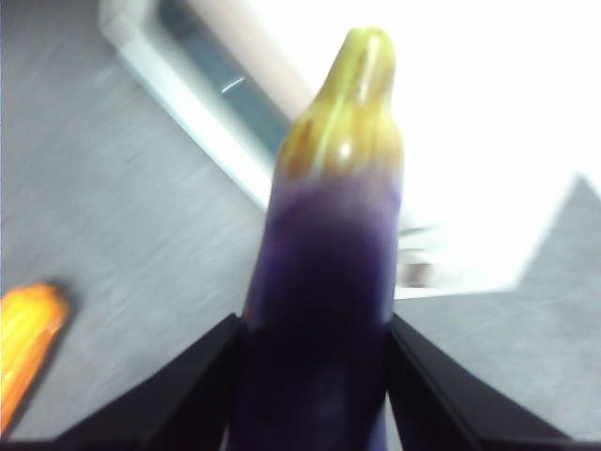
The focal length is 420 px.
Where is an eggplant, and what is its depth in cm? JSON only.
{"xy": [310, 390], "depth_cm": 9.5}
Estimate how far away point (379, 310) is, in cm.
10.1
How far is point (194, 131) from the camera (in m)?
0.410
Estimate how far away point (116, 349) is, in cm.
35.3
